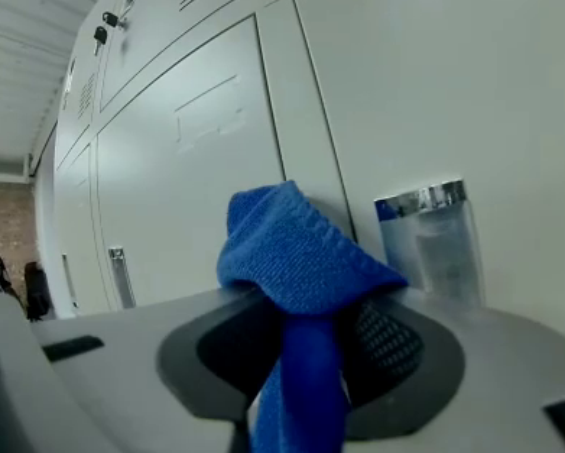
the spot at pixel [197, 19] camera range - 0.136 metres
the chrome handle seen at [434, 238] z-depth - 0.089 metres
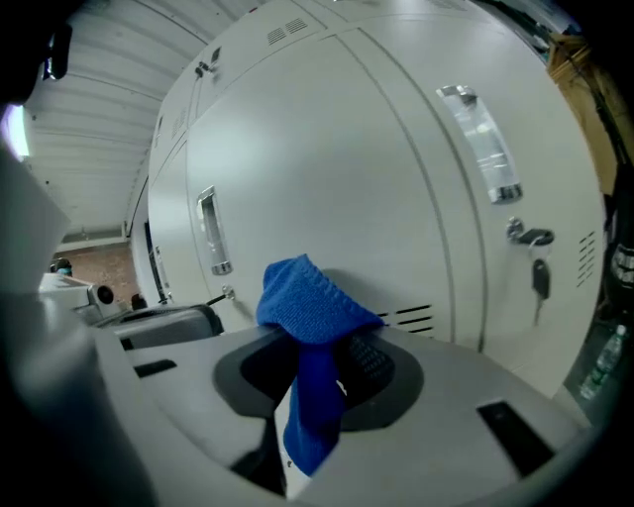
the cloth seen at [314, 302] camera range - 0.081 metres
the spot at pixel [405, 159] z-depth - 0.092 metres
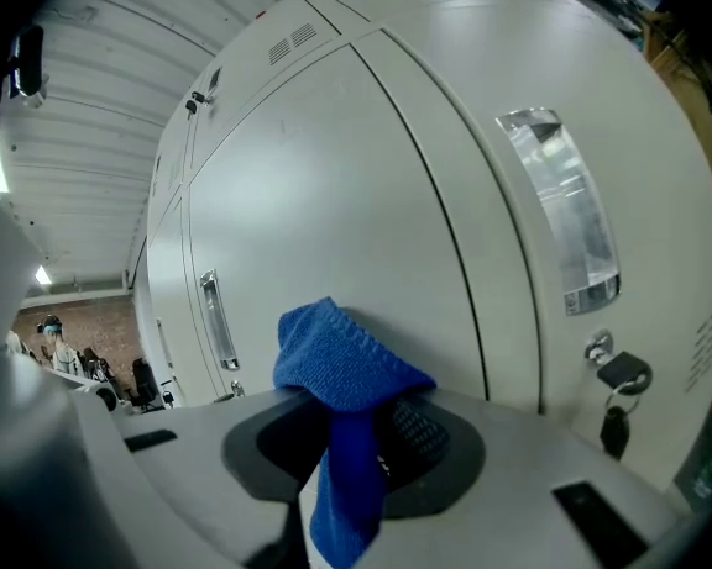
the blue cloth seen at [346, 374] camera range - 0.078 metres
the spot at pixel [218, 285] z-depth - 0.165 metres
